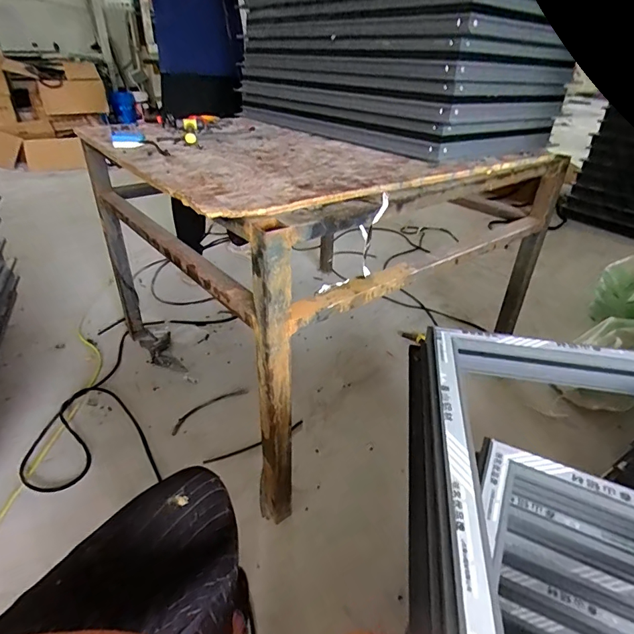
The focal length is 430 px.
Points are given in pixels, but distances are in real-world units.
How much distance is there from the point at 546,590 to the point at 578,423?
2.548 ft

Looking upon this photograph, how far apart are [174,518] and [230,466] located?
2.291 ft

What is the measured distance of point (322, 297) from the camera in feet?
2.672

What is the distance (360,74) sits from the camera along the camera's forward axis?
1.100 metres

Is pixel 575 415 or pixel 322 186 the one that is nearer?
pixel 322 186

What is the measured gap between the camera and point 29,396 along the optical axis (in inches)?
51.17

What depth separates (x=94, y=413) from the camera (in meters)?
1.244

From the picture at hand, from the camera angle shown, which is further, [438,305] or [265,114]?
[438,305]

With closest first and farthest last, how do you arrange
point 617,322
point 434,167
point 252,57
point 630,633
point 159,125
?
point 630,633
point 434,167
point 159,125
point 252,57
point 617,322

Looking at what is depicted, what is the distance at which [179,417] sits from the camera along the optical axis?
1273 millimetres

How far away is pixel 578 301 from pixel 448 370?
1680mm

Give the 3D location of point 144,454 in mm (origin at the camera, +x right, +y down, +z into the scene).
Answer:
(-451, 360, 1116)

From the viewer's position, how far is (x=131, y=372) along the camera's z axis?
1.413 meters

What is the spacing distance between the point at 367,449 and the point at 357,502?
0.581 feet

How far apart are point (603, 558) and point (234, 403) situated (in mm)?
980

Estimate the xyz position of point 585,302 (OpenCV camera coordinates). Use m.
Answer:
(1.249, -0.067, 1.988)

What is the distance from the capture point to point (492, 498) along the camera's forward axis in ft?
1.826

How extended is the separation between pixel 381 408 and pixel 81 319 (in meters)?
1.114

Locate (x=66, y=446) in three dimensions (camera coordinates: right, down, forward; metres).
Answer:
(-0.677, 0.350, 1.152)

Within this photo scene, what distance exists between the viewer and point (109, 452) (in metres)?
1.134

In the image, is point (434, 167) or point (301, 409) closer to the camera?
point (434, 167)

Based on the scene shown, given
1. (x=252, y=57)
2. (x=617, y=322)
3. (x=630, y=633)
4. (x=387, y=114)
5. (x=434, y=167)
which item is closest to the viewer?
(x=630, y=633)

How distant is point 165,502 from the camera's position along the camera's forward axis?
0.477 m
